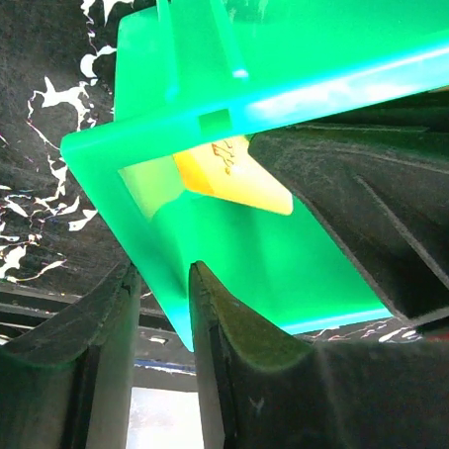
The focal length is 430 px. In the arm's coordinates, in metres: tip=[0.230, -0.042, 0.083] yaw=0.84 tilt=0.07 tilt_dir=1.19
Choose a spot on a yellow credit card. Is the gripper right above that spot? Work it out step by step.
Yellow credit card: at (222, 174)
Going straight down, the gripper lands at: (162, 266)
Offset right in the image ≈ 0.027 m
Offset up in the image ≈ 0.003 m
Image right, in the arm's axes = (cos(yaw), sin(yaw)) = (cos(0.84), sin(0.84)) = (0.667, 0.745)
Image up, in the arm's axes = (-sin(yaw), cos(yaw)) = (-0.745, 0.667)
Move = offset right × image right + offset up × image up = 0.027 × (0.667, 0.745) + 0.003 × (-0.745, 0.667) = (0.016, 0.022) m
New position = tip + move = (0.230, -0.042) + (0.016, 0.022) = (0.246, -0.020) m
Length of the move = √(0.016² + 0.022²) = 0.027 m
Lined up (within 0.02 m)? 0.027 ≥ 0.02, so no
